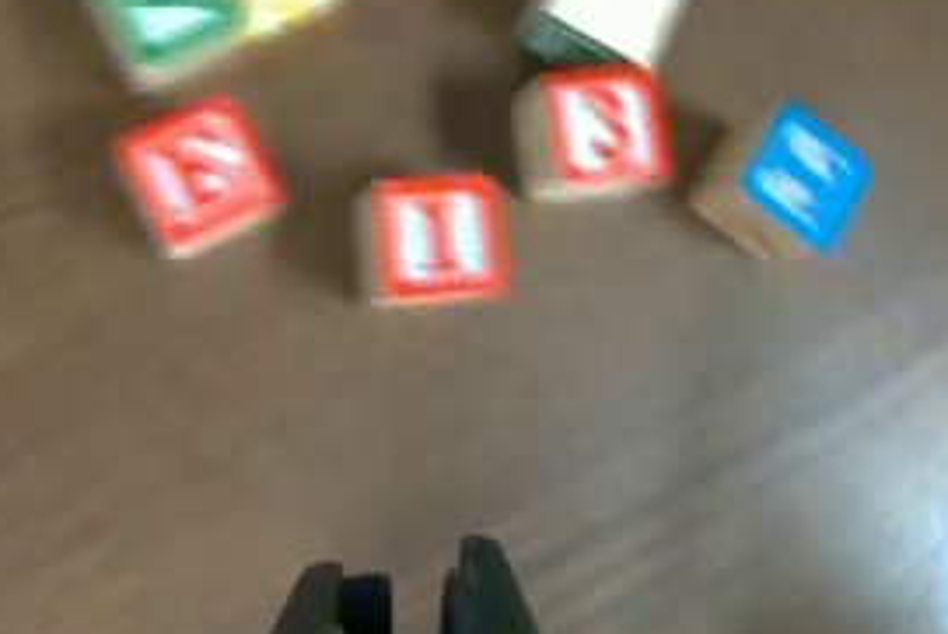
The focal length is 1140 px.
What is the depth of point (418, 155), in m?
0.328
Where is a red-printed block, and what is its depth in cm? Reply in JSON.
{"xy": [204, 183], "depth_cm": 28.4}
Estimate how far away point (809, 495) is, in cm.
33.4
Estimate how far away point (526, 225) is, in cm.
33.0
